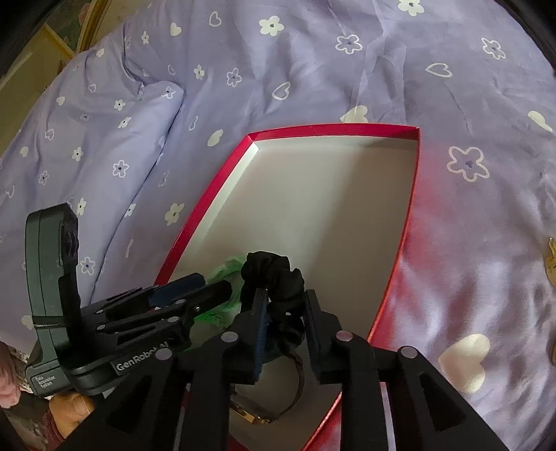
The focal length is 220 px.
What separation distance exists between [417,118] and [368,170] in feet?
0.302

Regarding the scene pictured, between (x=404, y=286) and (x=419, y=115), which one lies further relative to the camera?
(x=419, y=115)

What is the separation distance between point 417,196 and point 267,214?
0.455ft

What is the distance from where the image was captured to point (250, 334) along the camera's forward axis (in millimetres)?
80

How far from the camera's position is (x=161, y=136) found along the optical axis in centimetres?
48.7

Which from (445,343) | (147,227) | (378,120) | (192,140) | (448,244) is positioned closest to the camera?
(445,343)

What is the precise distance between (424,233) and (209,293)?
0.162m

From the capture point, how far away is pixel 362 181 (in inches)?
7.03

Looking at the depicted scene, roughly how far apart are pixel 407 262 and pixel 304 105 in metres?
0.250

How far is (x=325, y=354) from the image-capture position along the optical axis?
70 mm

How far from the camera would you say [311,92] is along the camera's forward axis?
0.272 meters

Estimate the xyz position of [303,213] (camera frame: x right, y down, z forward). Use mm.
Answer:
(22, -10, 193)

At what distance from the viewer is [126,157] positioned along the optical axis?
41.9 centimetres

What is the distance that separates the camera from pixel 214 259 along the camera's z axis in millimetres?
219

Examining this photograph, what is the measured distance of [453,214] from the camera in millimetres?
121

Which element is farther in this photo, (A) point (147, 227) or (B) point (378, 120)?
(A) point (147, 227)

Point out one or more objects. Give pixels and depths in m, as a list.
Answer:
- black scrunchie (272, 279): 0.126 m
- gold buckle (262, 414): 0.104 m

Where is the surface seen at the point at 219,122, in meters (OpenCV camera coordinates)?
(-0.113, -0.199, 0.375)
